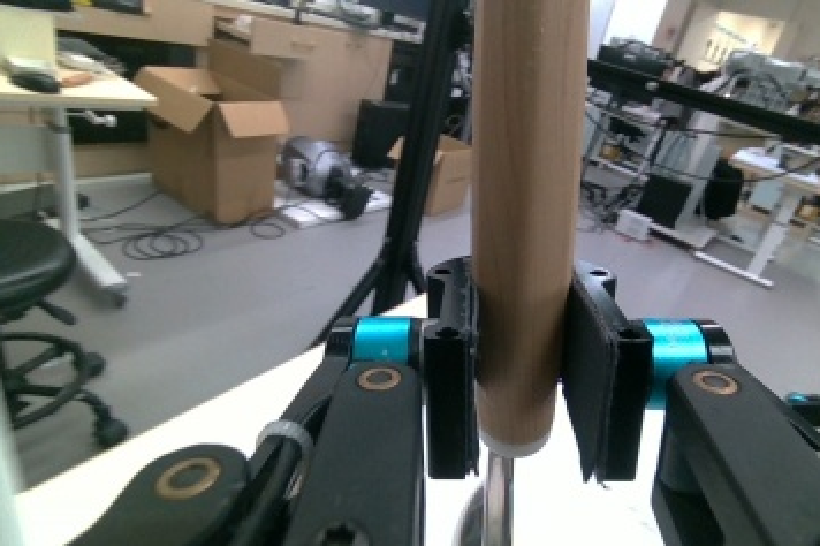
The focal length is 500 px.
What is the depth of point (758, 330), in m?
2.489
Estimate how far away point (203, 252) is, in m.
1.885
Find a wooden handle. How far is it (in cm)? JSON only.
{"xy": [530, 40], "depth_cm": 7.9}
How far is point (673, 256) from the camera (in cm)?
319.9
